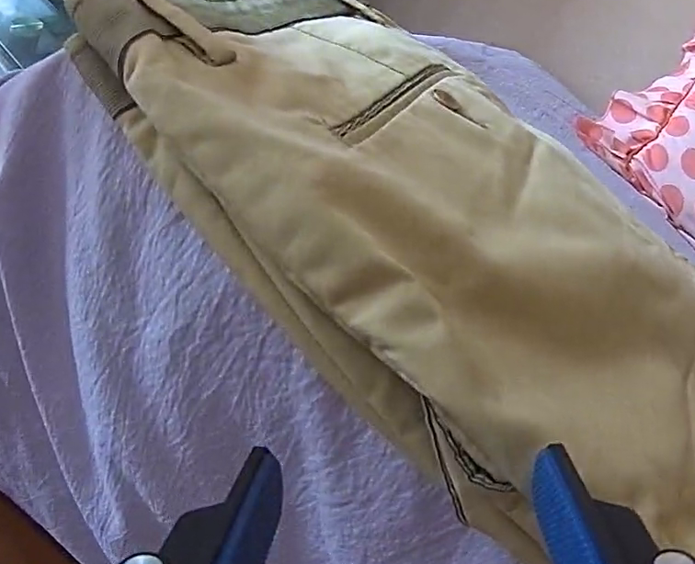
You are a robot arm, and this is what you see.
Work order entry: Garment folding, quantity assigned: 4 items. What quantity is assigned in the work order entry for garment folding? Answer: The assigned quantity is 4 items.
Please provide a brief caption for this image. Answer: Folded trousers beneath a robotic gripper
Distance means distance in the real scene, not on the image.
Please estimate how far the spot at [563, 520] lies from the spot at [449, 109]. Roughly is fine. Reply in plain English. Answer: From the spot at [563, 520] to the spot at [449, 109] it is 6 in.
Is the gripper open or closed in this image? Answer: The gripper is open, with a clear gap between its two fingers.
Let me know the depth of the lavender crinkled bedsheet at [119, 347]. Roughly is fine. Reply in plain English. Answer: From where the picture was taken, the lavender crinkled bedsheet at [119, 347] is about 7 in away.
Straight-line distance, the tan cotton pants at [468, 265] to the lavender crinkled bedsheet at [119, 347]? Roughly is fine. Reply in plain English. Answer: The tan cotton pants at [468, 265] and the lavender crinkled bedsheet at [119, 347] are 5 in apart.
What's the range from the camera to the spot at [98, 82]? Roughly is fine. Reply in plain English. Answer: Along the camera's viewing axis, the spot at [98, 82] is 6 in out.
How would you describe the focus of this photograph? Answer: Slightly soft
